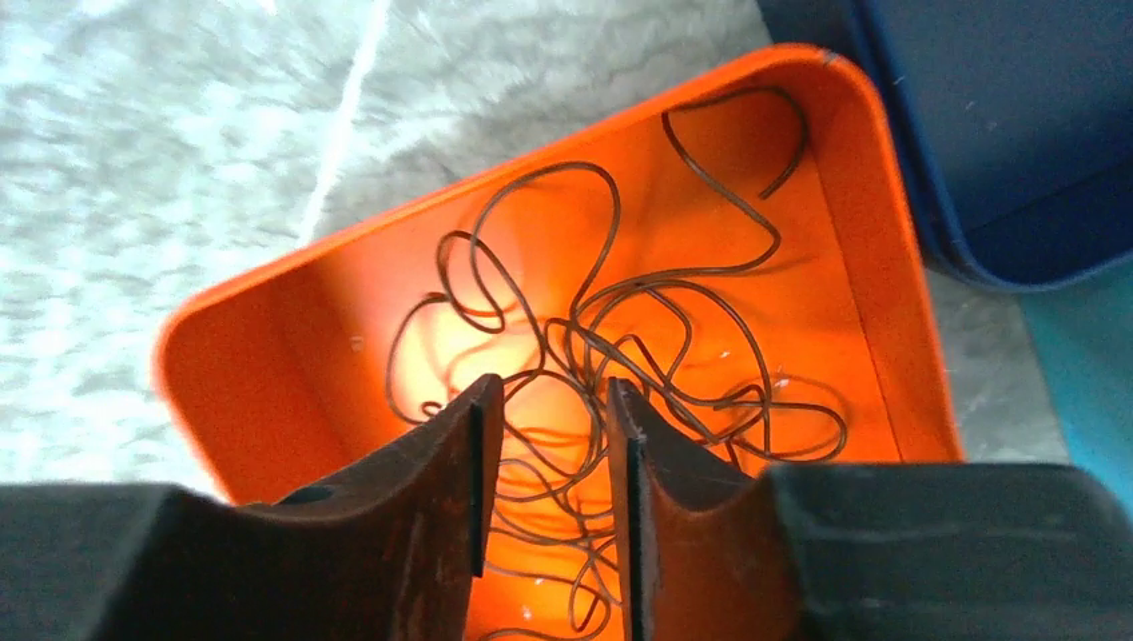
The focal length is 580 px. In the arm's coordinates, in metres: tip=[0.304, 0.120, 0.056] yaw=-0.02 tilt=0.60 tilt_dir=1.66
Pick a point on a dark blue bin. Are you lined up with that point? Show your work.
Dark blue bin: pixel (1001, 74)
Spot straight below the gripper: (570, 337)
Error right in the image ≈ 0.124 m
Error up in the image ≈ 0.082 m
Image right, in the arm's axes = (cos(yaw), sin(yaw)) = (cos(-0.02), sin(-0.02)) = (1.000, -0.020)
Image up, in the arm's axes = (-sin(yaw), cos(yaw)) = (0.020, 1.000)
Move = error right * image right + error up * image up = 0.124 * (1.000, -0.020) + 0.082 * (0.020, 1.000) = (0.126, 0.080) m
Goal = tip + move = (0.304, 0.120) + (0.126, 0.080) = (0.430, 0.200) m
Distance to move = sqrt(0.126^2 + 0.080^2) = 0.149 m
Lined up (within 0.02 m)? 0.149 >= 0.02, so no
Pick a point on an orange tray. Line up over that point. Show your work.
Orange tray: pixel (273, 347)
Spot straight below the gripper: (570, 337)
Error right in the image ≈ -0.098 m
Error up in the image ≈ -0.003 m
Image right, in the arm's axes = (cos(yaw), sin(yaw)) = (cos(-0.02), sin(-0.02)) = (1.000, -0.020)
Image up, in the arm's axes = (-sin(yaw), cos(yaw)) = (0.020, 1.000)
Move = error right * image right + error up * image up = -0.098 * (1.000, -0.020) + (-0.003) * (0.020, 1.000) = (-0.098, -0.001) m
Goal = tip + move = (0.304, 0.120) + (-0.098, -0.001) = (0.206, 0.119) m
Distance to move = sqrt((-0.098)^2 + (-0.001)^2) = 0.098 m
Lined up before the move (within 0.02 m)? 0.098 >= 0.02, so no
